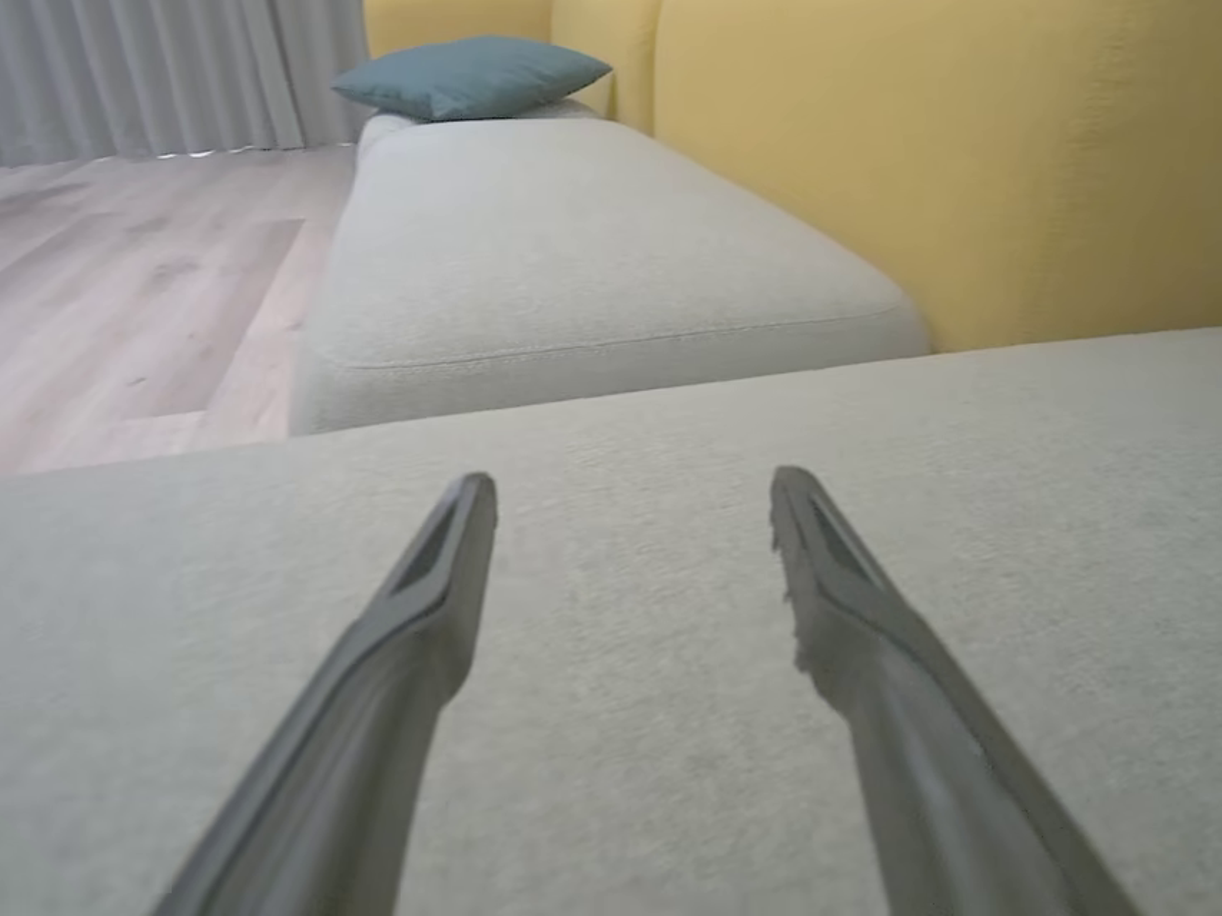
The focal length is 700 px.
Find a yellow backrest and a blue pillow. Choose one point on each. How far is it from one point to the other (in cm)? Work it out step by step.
Yellow backrest: at (1020, 76), depth ≈ 55.0 cm
Blue pillow: at (487, 76), depth ≈ 148.2 cm
Gap across the image ≈ 78.0 cm
Depth gap = 148.2 − 55.0 = 93.2 cm
Total distance = √(gap across the image² + depth gap²) = √(78.0² + 93.2²) = 121.5 cm
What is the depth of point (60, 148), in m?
3.032
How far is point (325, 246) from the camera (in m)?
1.903
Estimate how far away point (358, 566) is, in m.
0.265
